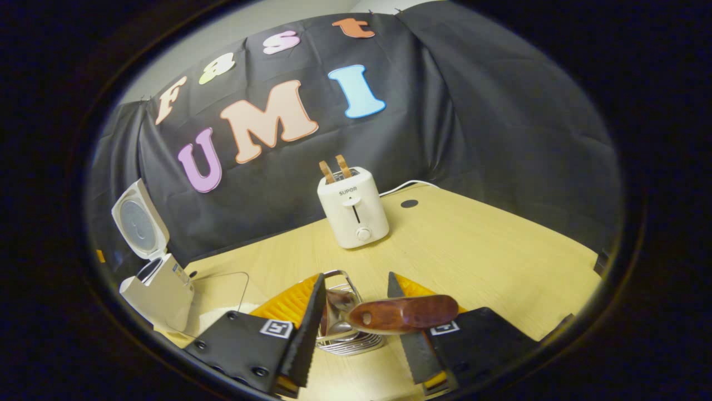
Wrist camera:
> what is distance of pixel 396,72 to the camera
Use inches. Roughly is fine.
23 inches.
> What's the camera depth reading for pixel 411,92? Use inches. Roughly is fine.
24 inches.
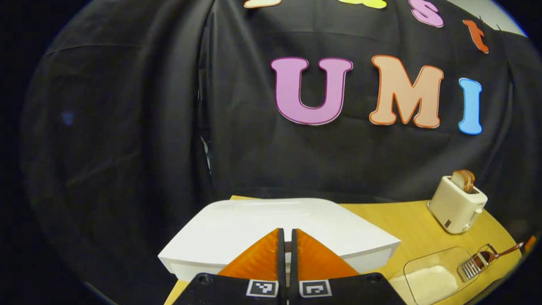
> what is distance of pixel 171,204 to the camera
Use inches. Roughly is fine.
23 inches.
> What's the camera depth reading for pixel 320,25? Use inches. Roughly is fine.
20 inches.
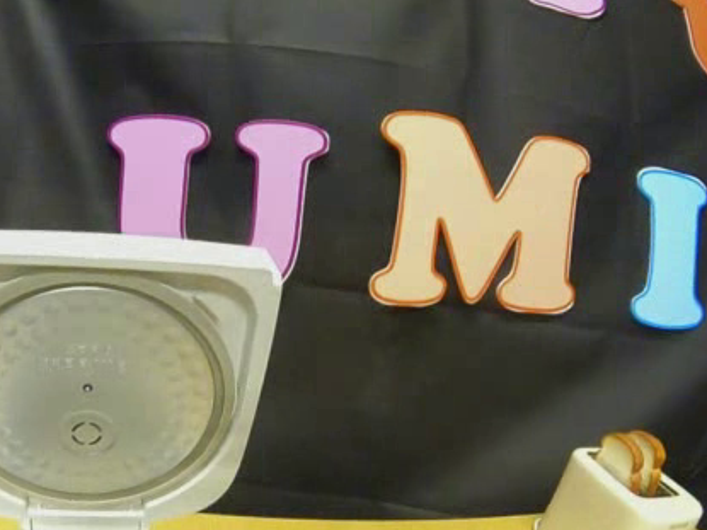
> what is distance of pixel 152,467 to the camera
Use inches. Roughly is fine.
13 inches.
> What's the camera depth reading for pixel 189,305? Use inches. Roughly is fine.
12 inches.
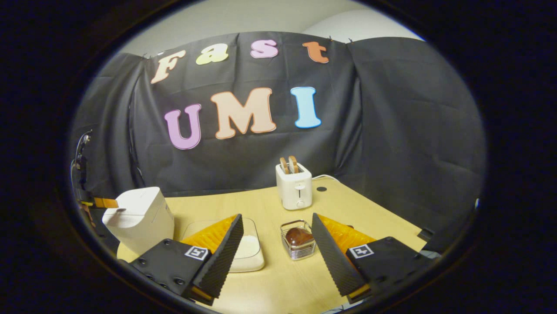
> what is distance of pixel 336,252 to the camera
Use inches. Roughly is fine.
3 inches.
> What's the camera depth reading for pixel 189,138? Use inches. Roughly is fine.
28 inches.
